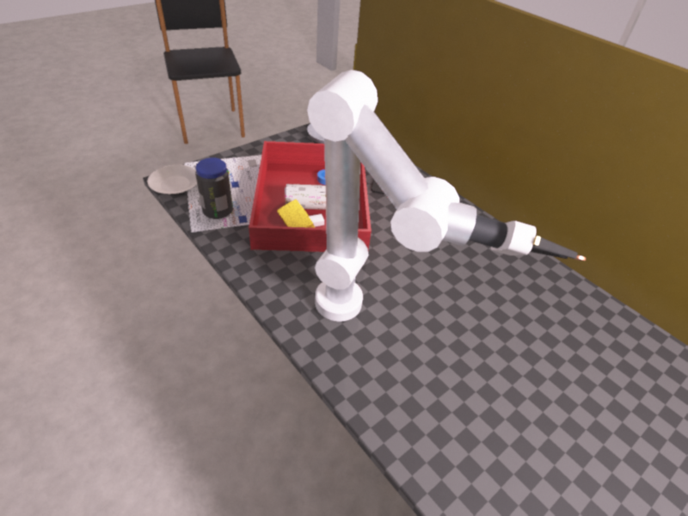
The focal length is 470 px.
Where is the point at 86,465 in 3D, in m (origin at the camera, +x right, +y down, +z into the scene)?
(-0.894, 0.721, 1.615)

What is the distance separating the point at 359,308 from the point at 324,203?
35.5cm

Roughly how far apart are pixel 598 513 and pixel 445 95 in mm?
1114

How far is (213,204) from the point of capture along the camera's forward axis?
121.6 cm

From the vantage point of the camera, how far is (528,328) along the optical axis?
106.3 cm

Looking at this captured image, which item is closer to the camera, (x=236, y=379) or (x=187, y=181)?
(x=187, y=181)

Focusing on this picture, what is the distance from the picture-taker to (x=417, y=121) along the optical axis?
153.3 cm

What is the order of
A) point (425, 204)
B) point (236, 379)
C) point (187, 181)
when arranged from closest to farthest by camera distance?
point (425, 204) → point (187, 181) → point (236, 379)

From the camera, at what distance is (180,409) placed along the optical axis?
1782mm

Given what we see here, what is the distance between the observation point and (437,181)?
0.72 metres

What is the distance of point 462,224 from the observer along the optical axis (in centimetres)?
69.9

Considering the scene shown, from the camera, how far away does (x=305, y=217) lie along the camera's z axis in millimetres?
1198

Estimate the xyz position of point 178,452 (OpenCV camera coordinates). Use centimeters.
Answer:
(-59.3, 69.8, 166.7)

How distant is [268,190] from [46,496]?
1.26m

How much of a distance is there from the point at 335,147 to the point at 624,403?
2.533 feet

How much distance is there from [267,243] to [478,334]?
55.2 centimetres

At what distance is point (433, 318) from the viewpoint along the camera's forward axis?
3.496ft

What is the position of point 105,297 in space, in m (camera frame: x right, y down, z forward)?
(-1.099, 0.180, 2.144)

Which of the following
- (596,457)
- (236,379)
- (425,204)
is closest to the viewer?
(425,204)

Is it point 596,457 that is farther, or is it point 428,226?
point 596,457

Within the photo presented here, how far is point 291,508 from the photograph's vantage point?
1.56 m

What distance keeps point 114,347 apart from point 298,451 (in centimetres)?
90.0

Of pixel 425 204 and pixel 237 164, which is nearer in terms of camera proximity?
pixel 425 204
